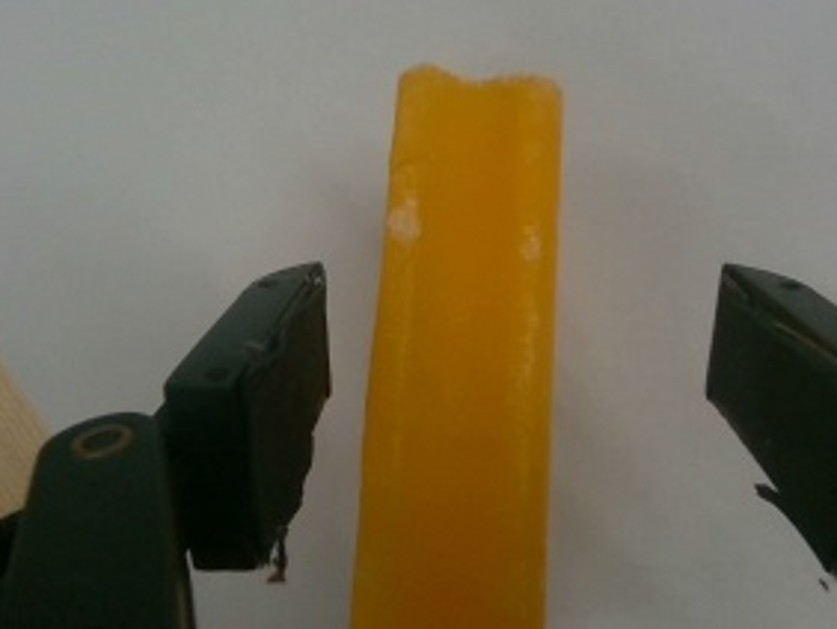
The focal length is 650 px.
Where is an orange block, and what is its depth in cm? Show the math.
Location: (455, 464)
Edges: (374, 346), (549, 352)
Apparent size = √((549 - 374)² + (352 - 346)²) = 175 px
Physical size ≈ 2.7 cm
Depth = focal length × physical size / apparent size = 650 × 2.7 / 175 = 10.0 cm
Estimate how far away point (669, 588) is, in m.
0.155
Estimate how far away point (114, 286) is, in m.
0.169
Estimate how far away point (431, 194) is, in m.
0.101
